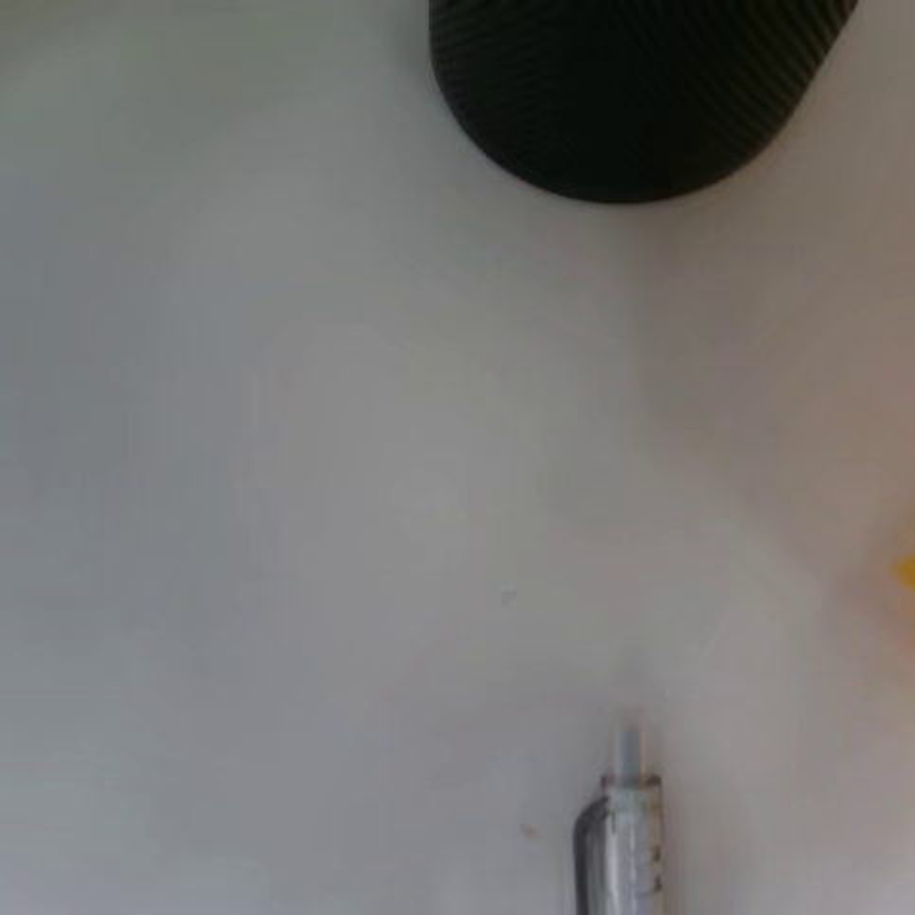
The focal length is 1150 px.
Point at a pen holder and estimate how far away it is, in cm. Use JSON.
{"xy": [633, 96], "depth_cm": 19.6}
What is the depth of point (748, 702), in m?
0.211
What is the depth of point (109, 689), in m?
0.217
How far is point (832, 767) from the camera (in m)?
0.208
